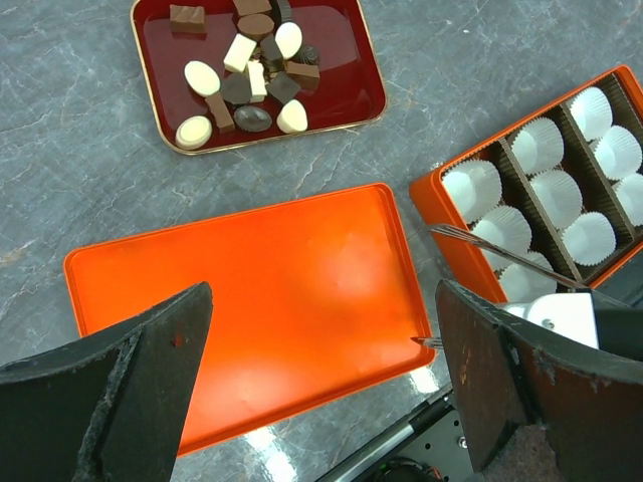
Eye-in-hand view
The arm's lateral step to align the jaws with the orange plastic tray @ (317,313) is 0.8 centimeters left.
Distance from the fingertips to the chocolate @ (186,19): 36.6 centimeters.
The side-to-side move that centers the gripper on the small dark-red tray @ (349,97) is 2.7 centimeters right.
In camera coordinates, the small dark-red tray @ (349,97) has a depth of 43.9 centimeters.
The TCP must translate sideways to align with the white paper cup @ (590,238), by 31.4 centimeters right.
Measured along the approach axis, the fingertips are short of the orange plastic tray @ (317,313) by 12.0 centimeters.
